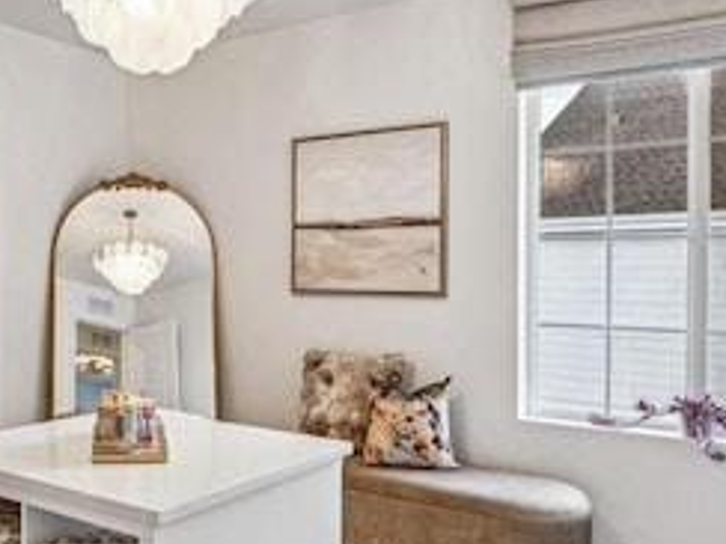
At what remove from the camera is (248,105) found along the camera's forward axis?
13.7 feet

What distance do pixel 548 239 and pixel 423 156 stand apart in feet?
2.10

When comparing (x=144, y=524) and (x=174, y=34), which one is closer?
(x=144, y=524)

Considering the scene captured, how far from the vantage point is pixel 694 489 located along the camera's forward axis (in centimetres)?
335

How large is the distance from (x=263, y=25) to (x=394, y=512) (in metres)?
2.41

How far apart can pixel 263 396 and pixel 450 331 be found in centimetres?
106

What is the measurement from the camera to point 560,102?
3684 mm

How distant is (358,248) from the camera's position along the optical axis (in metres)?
3.92

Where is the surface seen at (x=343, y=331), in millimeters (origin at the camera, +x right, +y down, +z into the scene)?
(-130, 290, 3959)

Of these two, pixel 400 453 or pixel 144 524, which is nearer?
pixel 144 524

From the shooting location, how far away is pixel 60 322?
12.9 feet

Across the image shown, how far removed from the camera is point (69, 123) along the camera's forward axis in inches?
162

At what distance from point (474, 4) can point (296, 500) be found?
2473 millimetres

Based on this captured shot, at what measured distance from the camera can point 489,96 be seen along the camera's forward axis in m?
3.67

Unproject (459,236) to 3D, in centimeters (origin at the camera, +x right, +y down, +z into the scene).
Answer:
(38, -15, 373)

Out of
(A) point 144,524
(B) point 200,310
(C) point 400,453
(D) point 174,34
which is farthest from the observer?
(B) point 200,310

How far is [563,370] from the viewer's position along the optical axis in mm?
3678

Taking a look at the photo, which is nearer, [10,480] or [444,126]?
[10,480]

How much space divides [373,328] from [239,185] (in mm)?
1055

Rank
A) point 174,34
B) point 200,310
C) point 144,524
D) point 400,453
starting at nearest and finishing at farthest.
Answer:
point 144,524 < point 174,34 < point 400,453 < point 200,310

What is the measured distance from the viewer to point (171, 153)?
4.38 m

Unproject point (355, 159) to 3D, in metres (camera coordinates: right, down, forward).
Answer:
(-0.08, -0.54, 3.93)

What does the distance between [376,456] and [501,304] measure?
84cm
